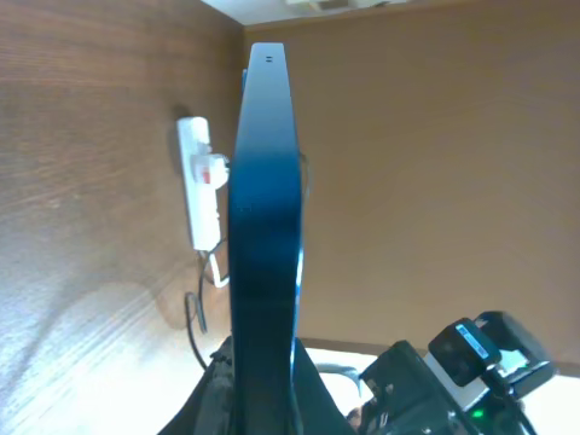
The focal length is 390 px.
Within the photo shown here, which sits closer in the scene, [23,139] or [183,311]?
[23,139]

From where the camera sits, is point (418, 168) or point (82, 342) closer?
point (82, 342)

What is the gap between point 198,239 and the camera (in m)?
0.62

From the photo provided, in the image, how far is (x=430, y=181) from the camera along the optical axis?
895 millimetres

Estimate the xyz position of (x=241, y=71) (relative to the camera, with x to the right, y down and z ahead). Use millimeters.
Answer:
(-111, -330, 883)

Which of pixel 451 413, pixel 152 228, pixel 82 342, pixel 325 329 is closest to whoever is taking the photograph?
pixel 451 413

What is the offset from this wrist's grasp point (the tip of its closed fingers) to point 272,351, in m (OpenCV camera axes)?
(0.003, -0.012, -0.030)

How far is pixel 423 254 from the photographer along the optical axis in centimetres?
93.4

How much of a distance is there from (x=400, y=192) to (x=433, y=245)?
0.481 ft

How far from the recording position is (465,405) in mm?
343

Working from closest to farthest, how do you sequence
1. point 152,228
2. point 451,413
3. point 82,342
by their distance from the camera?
1. point 451,413
2. point 82,342
3. point 152,228

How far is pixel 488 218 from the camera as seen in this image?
89.0 centimetres

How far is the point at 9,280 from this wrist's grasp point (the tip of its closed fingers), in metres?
0.29

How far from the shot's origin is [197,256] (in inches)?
24.89

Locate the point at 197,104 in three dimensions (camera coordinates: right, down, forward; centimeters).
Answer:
(-15.5, -18.9, 64.8)

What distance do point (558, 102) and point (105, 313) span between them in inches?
35.90

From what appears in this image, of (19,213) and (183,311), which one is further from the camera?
(183,311)

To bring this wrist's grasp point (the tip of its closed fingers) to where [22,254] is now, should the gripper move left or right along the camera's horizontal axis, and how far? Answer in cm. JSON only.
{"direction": "left", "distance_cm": 21.1}

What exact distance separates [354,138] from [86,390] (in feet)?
2.39

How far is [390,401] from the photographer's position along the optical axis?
1.080 ft

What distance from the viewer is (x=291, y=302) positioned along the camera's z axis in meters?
0.06

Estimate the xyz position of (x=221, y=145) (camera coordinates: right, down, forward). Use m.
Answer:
(-0.132, -0.138, 0.750)

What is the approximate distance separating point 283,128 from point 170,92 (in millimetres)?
545

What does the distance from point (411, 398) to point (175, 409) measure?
1.192 feet

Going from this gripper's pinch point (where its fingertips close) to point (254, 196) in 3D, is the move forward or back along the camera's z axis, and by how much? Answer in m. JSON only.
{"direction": "back", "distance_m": 0.038}

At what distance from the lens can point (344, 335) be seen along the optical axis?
102.0cm

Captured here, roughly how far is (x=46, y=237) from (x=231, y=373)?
327 millimetres
